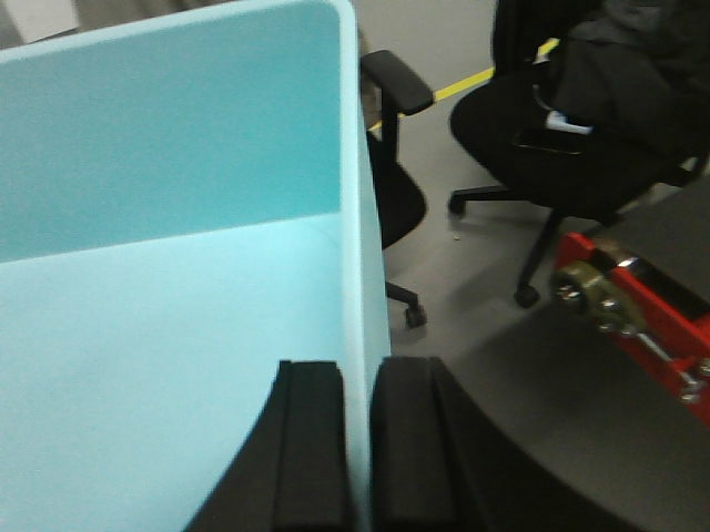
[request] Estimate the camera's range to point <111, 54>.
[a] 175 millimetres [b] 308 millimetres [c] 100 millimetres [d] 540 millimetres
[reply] [a]
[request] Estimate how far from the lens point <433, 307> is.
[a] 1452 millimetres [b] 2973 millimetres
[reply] [a]
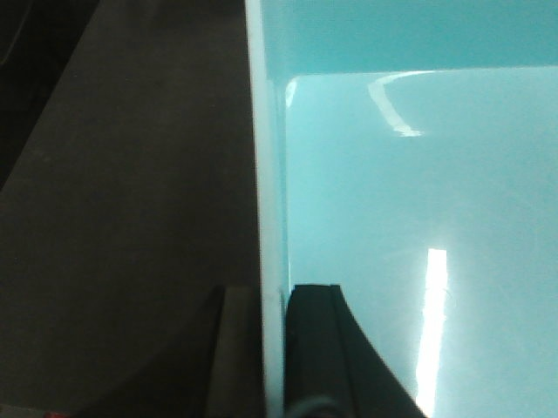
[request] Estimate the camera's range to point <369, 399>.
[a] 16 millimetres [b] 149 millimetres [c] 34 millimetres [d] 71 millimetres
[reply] [d]
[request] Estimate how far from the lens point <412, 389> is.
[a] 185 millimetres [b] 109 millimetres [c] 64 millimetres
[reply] [a]
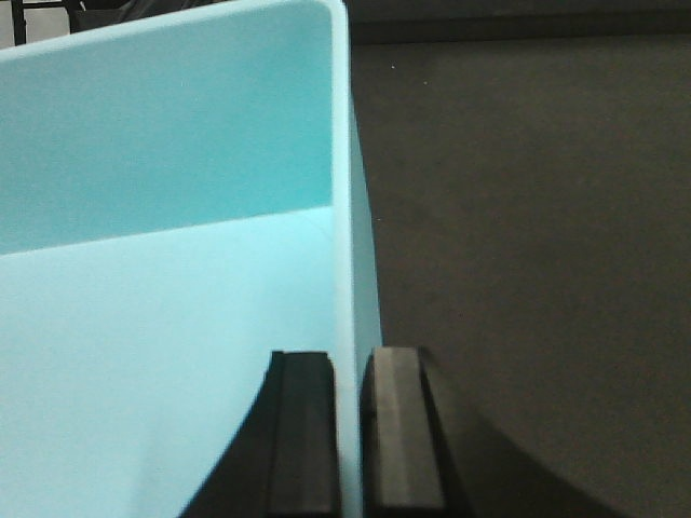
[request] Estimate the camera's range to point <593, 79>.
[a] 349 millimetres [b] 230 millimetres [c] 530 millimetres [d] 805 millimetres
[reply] [d]
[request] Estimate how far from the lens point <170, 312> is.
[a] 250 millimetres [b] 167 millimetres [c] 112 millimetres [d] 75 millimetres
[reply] [a]
